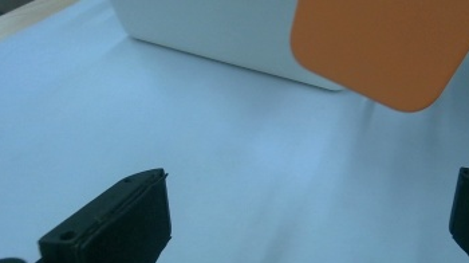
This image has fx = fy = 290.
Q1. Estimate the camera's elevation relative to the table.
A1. 7.4 inches

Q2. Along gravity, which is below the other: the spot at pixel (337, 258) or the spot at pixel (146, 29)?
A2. the spot at pixel (337, 258)

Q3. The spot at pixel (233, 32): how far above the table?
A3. 1.7 inches

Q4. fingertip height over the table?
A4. 3.7 inches

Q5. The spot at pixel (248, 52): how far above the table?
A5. 1.0 inches

